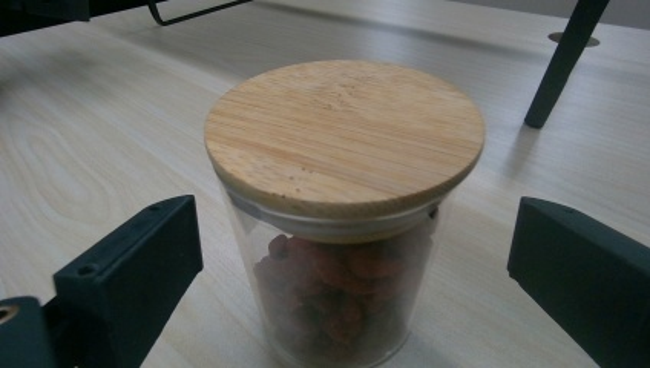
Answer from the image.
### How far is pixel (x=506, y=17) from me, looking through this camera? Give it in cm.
Roughly 53.4 cm.

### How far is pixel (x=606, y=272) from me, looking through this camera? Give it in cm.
Roughly 6.7 cm.

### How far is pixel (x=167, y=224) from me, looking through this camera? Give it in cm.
Roughly 7.7 cm.

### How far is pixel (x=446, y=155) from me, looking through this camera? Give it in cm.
Roughly 8.7 cm.

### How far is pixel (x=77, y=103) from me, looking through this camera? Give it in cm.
Roughly 31.8 cm.

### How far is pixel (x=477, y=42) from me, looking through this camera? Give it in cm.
Roughly 45.3 cm.

